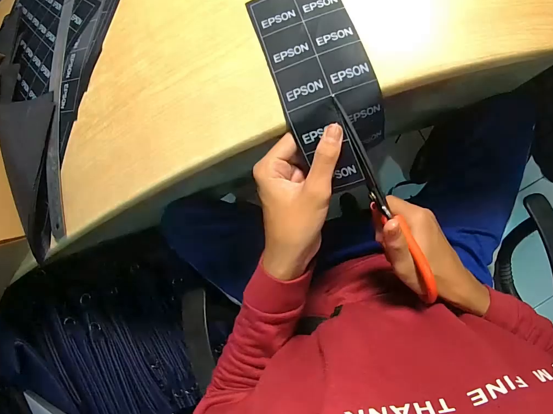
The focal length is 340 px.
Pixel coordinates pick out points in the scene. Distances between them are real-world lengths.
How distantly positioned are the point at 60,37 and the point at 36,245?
10.87 inches

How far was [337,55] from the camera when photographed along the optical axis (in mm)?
259

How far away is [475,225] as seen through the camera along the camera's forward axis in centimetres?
46.7

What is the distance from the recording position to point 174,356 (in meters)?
0.70

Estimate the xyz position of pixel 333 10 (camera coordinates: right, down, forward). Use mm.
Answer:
(45, -180, 263)

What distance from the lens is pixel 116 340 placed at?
1.989ft

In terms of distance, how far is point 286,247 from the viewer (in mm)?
277

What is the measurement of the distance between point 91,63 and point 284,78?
9.78 inches

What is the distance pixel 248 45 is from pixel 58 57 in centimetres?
28.1

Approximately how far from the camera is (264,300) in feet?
0.98

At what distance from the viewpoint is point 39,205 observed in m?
0.35

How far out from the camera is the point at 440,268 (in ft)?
0.91

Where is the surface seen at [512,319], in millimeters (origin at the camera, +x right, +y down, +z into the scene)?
(236, 111, 264)

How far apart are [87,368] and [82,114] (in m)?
0.47

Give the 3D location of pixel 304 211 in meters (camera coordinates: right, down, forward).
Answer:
(0.022, 0.003, 0.269)

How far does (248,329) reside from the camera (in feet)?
1.04

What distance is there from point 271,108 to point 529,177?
0.95 metres
